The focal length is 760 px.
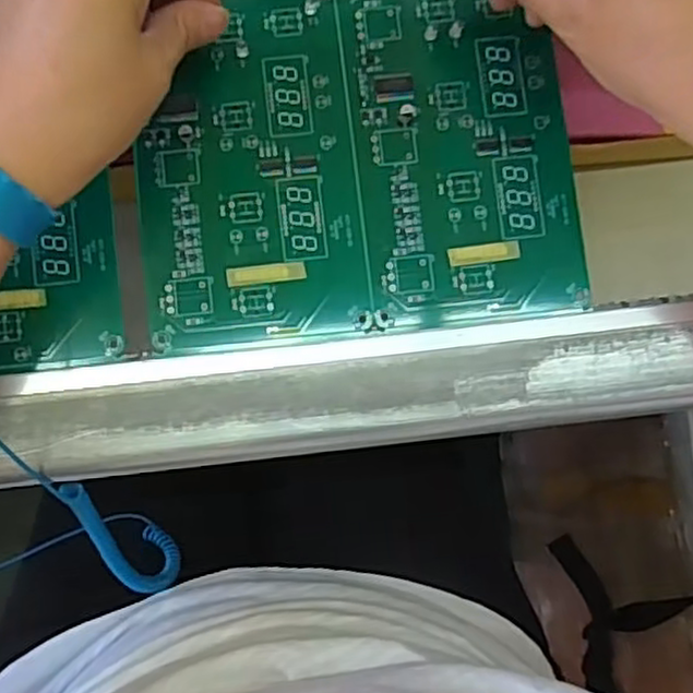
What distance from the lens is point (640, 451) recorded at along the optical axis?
0.704m

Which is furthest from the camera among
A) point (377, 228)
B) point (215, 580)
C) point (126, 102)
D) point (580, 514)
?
point (580, 514)

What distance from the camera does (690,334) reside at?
359 mm

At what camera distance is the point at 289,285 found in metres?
0.352

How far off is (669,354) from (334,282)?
0.154 meters

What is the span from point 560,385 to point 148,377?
183 millimetres

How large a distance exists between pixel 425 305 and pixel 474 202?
0.055 metres

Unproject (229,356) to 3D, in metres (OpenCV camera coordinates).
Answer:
(-0.053, 0.004, 0.341)

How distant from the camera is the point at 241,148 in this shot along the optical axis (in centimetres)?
35.8

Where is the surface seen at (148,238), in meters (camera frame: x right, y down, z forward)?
(-0.092, -0.050, 0.347)

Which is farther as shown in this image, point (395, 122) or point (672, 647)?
point (672, 647)

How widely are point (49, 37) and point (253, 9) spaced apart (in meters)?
0.133

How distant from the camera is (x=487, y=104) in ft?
1.234

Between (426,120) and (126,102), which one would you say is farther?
(426,120)

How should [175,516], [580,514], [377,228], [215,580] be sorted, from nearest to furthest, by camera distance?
[377,228]
[215,580]
[175,516]
[580,514]

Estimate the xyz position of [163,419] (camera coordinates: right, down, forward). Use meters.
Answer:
(-0.079, 0.032, 0.323)

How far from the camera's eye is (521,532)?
1.029 meters

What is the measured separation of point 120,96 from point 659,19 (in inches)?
7.96

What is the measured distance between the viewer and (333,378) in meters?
0.334

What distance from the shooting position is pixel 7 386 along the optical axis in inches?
12.72

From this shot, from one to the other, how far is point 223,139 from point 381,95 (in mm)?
79

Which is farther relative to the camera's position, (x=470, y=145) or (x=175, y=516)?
(x=175, y=516)

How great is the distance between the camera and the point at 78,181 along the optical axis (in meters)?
0.282
